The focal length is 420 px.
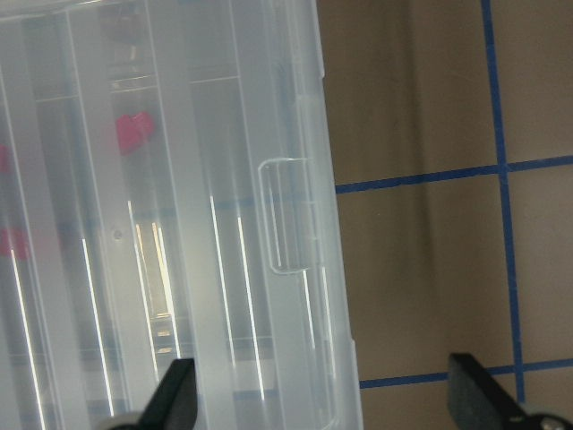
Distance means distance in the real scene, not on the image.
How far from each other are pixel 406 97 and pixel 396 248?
0.17 m

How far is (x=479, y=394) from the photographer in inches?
4.73

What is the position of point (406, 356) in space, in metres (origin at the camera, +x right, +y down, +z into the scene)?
(0.141, 0.167, 0.494)

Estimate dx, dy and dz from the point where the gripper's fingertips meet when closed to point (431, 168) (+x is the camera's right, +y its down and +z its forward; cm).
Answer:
(15.0, -11.0, 31.3)

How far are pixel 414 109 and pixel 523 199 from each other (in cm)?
16.0

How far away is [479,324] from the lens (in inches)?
19.18

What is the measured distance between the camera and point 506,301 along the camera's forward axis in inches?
19.02

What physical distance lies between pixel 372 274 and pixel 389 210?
0.08 m

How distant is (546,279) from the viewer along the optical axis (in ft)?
1.57

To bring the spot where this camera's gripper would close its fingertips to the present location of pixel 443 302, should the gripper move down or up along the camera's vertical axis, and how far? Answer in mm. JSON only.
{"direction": "down", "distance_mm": 44}

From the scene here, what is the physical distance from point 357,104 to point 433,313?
25.9 centimetres

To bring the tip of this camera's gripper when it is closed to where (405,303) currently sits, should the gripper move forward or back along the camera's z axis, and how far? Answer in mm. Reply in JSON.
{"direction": "forward", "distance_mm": 329}

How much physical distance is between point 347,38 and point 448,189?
204mm

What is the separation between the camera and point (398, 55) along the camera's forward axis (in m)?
0.46

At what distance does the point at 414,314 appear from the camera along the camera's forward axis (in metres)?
0.49

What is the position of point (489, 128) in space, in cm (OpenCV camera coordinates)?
(22.5, -9.7, 46.6)

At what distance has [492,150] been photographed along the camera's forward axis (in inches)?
18.44

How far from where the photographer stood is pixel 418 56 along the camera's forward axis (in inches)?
18.22

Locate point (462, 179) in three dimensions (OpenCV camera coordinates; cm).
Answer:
(19.8, -4.0, 47.3)

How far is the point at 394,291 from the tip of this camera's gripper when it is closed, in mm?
348

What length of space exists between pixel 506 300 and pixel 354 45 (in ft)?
1.12

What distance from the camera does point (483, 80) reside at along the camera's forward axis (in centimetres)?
46.2
